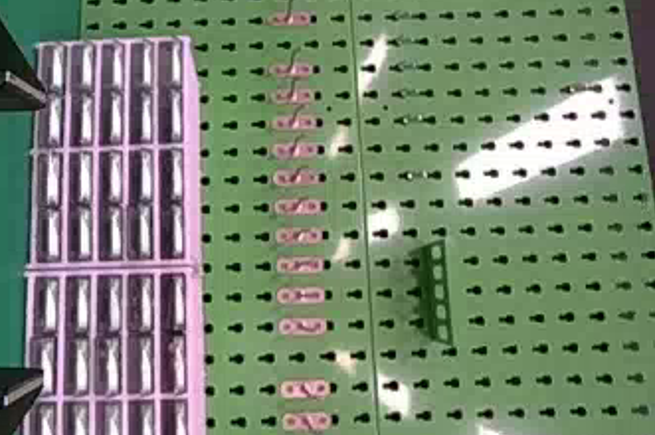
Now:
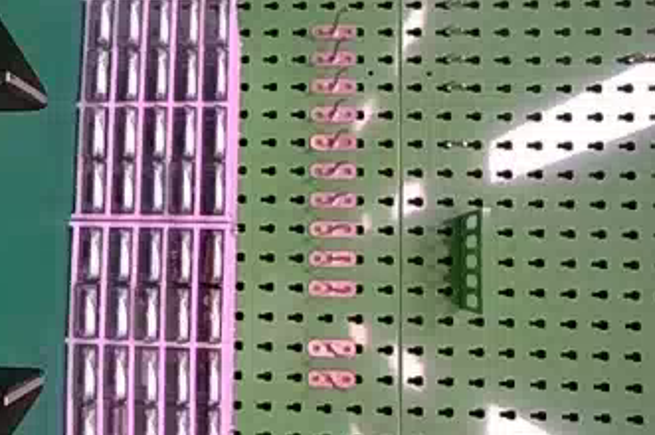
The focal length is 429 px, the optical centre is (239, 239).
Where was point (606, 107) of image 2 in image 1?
[554, 134]
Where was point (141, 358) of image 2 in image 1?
[103, 414]
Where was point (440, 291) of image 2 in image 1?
[411, 323]
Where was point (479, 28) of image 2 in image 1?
[431, 63]
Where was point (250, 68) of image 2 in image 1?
[210, 107]
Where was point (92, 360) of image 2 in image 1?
[49, 420]
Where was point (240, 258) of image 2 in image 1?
[206, 299]
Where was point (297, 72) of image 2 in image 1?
[257, 110]
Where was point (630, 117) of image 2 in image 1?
[577, 143]
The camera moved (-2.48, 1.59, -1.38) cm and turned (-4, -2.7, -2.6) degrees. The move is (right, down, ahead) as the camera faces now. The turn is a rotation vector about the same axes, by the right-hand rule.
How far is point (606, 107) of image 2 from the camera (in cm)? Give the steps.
In image 1: (554, 134)
Lens distortion: small
Without the rotation = (554, 134) rotated by (4, 2.7, 2.6) degrees = (598, 113)
Disparity in x = 598 - 606 = -8 px, too small to triangulate
Depth ≈ 71.4 cm
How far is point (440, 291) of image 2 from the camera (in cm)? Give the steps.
In image 1: (411, 323)
Lens distortion: small
Without the rotation = (411, 323) rotated by (4, 2.7, 2.6) degrees = (429, 302)
Disparity in x = 429 - 440 = -11 px
Pixels from centre = 429 - 239 = 190 px
Depth = (focal length * move right - pixels from centre * move ahead) / disparity = (429 * (-2.48) - 190 * (-1.38)) / (-11) = (-1063.92 - (-262.2)) / (-11) = -801.72 / (-11) = 72.9 cm
